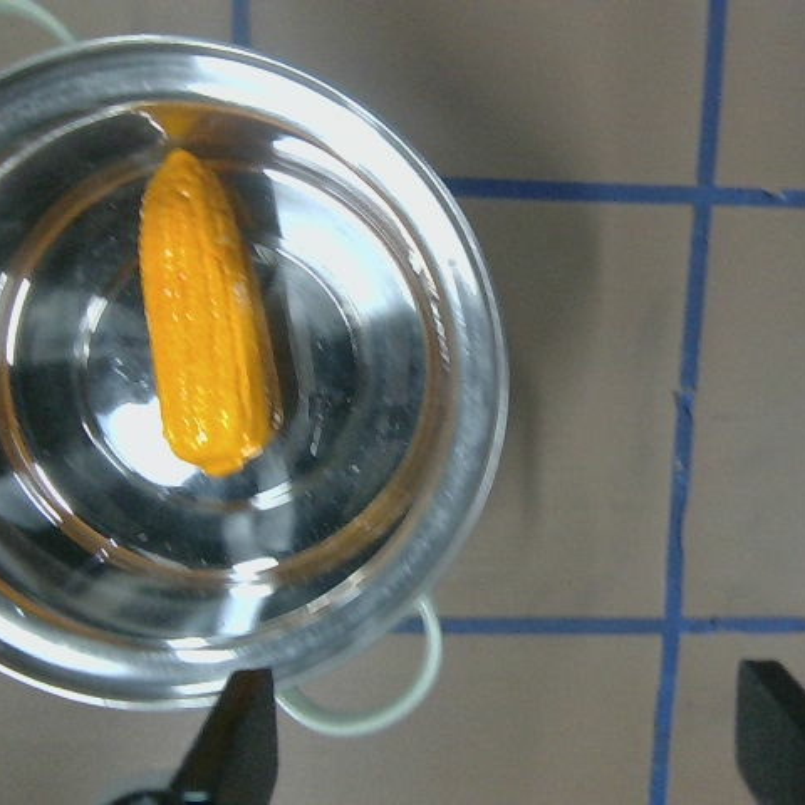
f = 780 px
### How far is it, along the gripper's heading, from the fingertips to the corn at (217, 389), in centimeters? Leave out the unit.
15.8

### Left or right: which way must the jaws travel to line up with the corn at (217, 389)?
left

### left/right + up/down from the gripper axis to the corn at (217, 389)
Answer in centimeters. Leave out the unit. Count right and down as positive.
-10.4, -4.9

